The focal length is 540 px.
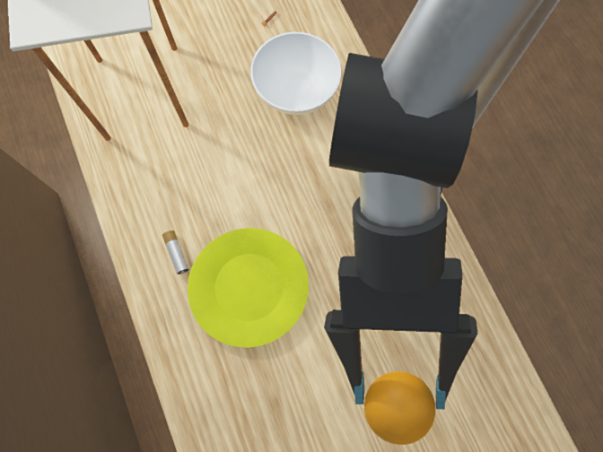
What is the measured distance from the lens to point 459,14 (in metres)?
0.294

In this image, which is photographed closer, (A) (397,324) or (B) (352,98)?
(B) (352,98)

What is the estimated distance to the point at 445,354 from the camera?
0.486 meters

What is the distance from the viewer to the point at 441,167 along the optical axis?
1.151 feet

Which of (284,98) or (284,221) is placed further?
(284,98)

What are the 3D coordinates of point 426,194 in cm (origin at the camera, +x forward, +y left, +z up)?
(38.2, -9.0, 2.3)

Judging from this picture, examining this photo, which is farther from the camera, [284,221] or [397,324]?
[284,221]

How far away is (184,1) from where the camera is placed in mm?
1031

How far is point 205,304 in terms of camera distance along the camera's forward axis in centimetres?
85.6

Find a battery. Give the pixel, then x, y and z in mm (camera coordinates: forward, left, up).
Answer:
(175, 252), at (870, 200, -42)

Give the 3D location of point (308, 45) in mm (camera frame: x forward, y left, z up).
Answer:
(961, -12, 322)

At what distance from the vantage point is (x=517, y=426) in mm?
808

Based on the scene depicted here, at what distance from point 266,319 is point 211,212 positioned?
0.204 metres

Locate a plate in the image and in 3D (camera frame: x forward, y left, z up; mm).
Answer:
(248, 287), at (869, 85, -98)

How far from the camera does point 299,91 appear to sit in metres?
0.970

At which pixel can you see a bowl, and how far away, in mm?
(295, 73), 981 mm

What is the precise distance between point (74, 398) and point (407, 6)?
1.577 meters

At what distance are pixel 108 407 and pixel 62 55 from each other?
842 mm

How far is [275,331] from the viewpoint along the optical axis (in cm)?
84.0

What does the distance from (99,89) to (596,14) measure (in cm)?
172.0
